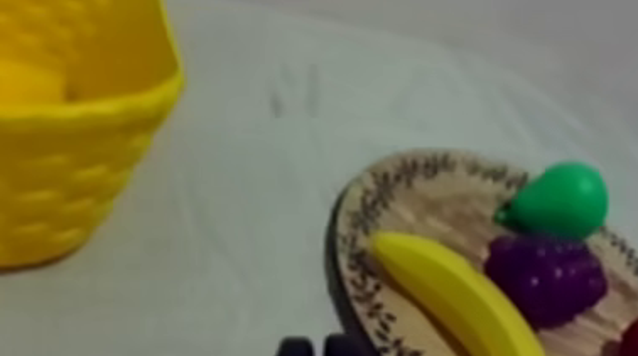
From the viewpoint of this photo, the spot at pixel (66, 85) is 46.1 cm away.
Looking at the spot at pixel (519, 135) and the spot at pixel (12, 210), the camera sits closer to the spot at pixel (12, 210).
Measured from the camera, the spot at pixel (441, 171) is 54.2 cm away.
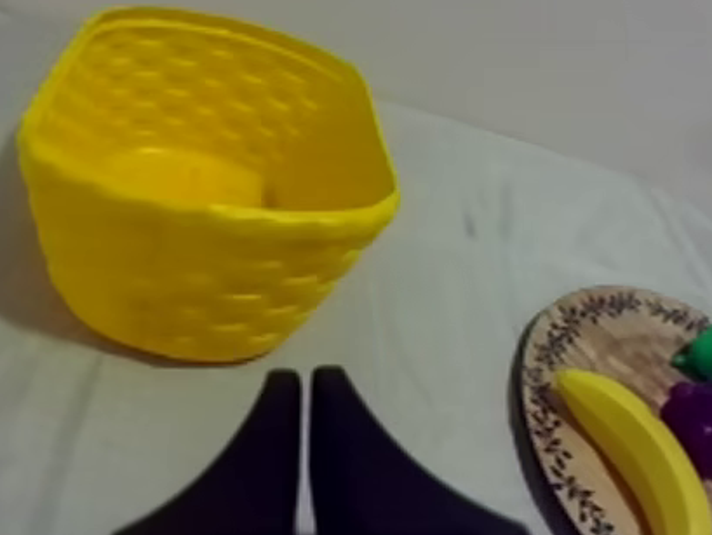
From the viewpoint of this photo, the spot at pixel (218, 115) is 49.1 cm away.
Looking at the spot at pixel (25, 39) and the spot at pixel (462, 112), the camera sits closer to the spot at pixel (25, 39).
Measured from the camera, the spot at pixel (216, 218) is 27.8 cm away.
